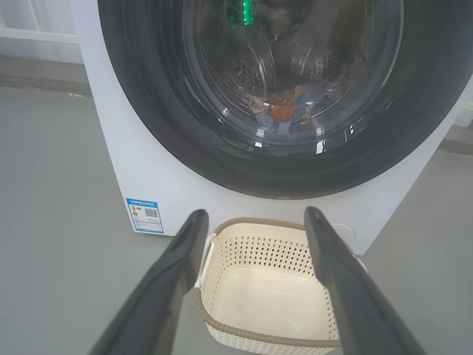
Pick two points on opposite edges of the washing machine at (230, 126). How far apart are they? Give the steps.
Real span ≈ 58.6 cm
Endpoints: (101, 126), (449, 126)
Span in pixels = 449 - 101 = 348 px
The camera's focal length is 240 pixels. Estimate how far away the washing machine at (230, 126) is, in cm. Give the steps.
Depth = focal length × real span / span in pixels = 240 × 58.6 / 348 = 40.4 cm
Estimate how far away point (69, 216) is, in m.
0.601
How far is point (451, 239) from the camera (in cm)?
71.3
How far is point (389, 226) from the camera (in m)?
0.725
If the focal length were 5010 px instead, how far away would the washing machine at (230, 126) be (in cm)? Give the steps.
Depth = focal length × real span / span in pixels = 5010 × 58.6 / 348 = 843.6 cm
